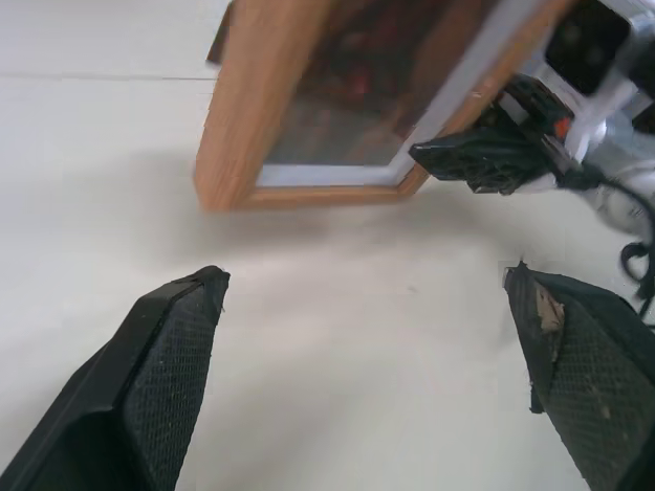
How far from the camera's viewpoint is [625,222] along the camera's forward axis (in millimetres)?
300

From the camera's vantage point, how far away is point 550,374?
8.0cm

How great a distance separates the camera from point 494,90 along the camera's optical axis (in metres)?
0.216

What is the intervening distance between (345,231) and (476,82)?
0.370 ft

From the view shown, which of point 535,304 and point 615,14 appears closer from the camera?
point 535,304

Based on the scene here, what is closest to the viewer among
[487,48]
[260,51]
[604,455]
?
[604,455]

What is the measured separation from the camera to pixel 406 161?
0.253 meters

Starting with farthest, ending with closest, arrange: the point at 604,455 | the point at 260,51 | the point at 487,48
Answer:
the point at 487,48
the point at 260,51
the point at 604,455

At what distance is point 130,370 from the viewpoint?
6.1 cm

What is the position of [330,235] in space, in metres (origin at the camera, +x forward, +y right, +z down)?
(0.255, 0.002, -0.006)

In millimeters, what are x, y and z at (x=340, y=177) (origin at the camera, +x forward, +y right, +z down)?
(233, 7, -38)

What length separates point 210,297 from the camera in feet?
0.311

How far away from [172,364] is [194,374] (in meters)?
0.012

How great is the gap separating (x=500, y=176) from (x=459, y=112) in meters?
0.042

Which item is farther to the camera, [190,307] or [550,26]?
[550,26]

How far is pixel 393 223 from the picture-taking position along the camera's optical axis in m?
0.287

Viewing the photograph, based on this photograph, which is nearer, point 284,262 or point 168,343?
point 168,343

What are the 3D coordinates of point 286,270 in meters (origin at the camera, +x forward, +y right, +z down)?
(0.221, -0.022, 0.013)

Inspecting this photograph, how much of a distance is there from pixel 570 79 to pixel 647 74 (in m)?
0.032

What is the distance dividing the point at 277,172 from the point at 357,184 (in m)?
0.068

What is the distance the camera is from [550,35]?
0.678ft

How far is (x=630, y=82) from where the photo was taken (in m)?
0.191

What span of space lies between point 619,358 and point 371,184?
0.203 meters
